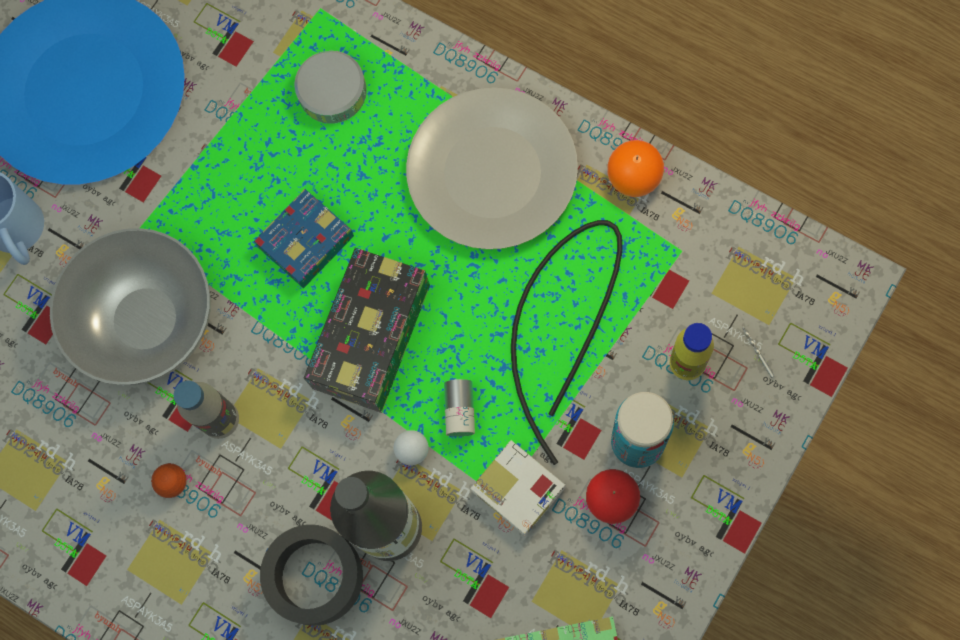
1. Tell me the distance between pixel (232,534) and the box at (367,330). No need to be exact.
0.3m
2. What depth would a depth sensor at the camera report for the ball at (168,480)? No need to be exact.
1.6m
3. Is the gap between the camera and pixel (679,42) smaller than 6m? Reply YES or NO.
YES
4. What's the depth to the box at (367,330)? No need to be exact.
1.6m
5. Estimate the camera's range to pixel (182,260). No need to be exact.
1.7m
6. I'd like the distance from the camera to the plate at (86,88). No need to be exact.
1.7m
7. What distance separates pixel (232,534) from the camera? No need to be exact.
1.6m
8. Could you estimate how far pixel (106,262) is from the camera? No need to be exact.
1.7m
